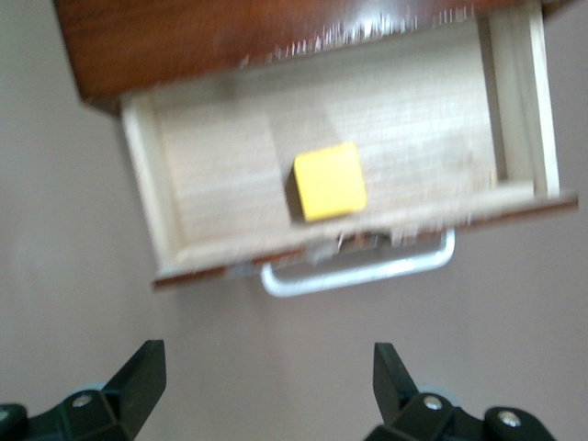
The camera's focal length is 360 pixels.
Check the distance from my fingertips to the handle at (x=358, y=274). I need it in m. Leave out the unit.
0.193
For alignment with the block at (x=329, y=180), how should the TCP move sideways and vertically in the tool frame (m)?
0.038 to the right and 0.078 up
What's the remaining forward stroke to the block at (x=329, y=180) (m)? Leave out the unit.
0.123
